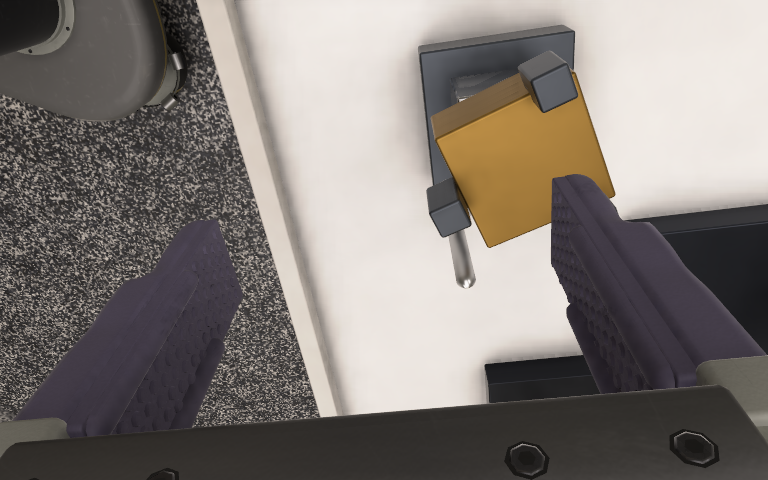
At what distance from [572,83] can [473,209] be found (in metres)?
0.094

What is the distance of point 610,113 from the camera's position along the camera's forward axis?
1.382 ft

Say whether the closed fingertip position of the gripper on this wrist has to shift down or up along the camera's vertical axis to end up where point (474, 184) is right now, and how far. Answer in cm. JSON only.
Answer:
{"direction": "up", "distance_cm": 3.4}

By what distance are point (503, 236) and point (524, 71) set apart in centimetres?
10.3

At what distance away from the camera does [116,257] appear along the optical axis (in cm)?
151.9

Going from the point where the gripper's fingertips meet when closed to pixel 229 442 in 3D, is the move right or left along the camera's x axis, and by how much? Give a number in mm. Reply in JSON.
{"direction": "left", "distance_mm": 20}

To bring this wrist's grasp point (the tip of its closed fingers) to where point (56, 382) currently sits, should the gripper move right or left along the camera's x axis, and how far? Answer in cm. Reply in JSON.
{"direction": "left", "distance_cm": 6.1}

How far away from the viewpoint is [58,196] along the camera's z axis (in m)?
1.421

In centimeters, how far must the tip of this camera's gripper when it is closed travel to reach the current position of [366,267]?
35.0

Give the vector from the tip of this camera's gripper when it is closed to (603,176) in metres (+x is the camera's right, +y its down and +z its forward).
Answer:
(0.130, -0.038, 0.156)

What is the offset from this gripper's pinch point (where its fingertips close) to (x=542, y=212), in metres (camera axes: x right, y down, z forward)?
(0.098, -0.017, 0.169)

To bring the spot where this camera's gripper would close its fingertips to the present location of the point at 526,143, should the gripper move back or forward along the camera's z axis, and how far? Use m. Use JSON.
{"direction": "forward", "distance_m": 0.147}

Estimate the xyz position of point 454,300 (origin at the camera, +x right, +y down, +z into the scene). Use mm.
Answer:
(71, 61, 520)

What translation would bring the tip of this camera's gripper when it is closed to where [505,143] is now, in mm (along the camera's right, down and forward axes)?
(70, -56, 147)

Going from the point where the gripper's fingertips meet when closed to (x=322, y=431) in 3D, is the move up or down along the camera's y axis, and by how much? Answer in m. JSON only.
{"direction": "down", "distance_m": 0.024}

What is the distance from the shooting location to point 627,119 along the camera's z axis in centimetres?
42.4

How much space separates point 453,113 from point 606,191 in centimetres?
10.4

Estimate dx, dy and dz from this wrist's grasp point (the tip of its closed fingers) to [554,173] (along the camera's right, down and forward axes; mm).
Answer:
(101, -40, 156)

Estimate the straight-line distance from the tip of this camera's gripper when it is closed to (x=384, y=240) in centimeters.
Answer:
33.2

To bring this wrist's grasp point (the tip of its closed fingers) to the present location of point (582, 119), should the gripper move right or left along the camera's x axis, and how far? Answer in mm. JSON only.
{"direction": "right", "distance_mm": 111}
